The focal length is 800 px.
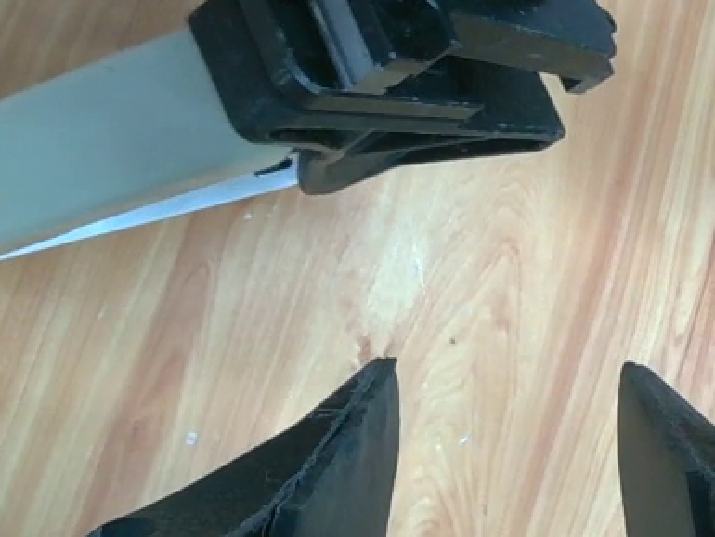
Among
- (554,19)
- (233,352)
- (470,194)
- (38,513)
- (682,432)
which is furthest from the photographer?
(470,194)

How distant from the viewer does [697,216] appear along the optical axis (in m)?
0.329

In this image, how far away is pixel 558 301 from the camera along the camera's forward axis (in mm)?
301

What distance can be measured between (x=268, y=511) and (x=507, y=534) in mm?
227

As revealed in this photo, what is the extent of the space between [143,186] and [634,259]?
0.698 ft

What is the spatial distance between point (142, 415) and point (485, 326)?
117 mm

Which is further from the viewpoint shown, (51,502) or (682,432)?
(51,502)

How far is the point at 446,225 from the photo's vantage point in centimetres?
28.5

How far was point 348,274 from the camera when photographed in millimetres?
271

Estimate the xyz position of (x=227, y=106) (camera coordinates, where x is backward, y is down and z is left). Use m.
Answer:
(-0.128, -0.024, 0.019)

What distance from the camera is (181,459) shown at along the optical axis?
0.821ft

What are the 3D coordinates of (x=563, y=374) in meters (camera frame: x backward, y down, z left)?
(-0.300, 0.041, -0.079)

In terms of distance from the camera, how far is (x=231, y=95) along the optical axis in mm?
127

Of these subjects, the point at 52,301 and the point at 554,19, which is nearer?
the point at 554,19

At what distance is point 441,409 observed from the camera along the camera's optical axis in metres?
0.281

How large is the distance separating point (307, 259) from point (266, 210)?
20 mm

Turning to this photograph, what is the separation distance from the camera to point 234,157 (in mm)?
159

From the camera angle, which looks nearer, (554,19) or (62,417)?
(554,19)

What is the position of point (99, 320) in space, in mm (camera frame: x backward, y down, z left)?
(-244, 15, 71)

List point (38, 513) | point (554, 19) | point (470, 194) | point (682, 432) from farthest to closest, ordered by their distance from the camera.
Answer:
point (470, 194) → point (38, 513) → point (554, 19) → point (682, 432)

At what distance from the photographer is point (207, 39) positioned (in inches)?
5.08

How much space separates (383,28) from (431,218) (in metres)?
0.170

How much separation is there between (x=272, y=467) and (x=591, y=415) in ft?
0.766
